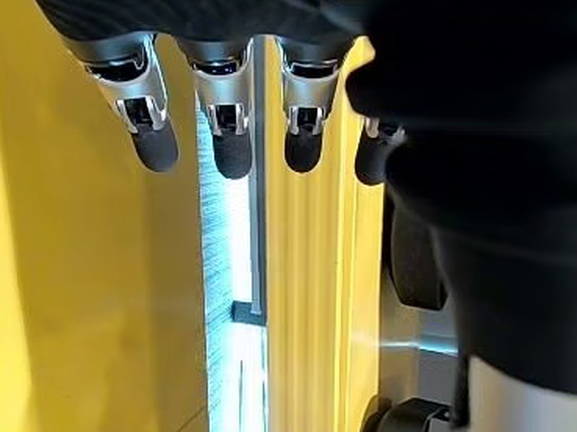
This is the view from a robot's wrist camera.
In this image, is the point at (199, 207) over 50 centimeters away from the camera? True or false?
=> True.
The point at (83, 423) and the point at (397, 132): which is further from the camera?
=> Looking at the point at (83, 423) and the point at (397, 132), the one further back is the point at (83, 423).
For this image, determine the depth of the point at (171, 208). No need to be exact.
=> The range from the camera to the point at (171, 208) is 71 centimeters.
distance from camera to the point at (352, 379)? No need to be exact.
=> Looking through the camera, the point at (352, 379) is about 31 centimeters away.
Measure the point at (199, 207) to the point at (83, 423), straight line. No need to be exact.
=> The actual distance between the point at (199, 207) and the point at (83, 423) is close to 36 centimeters.
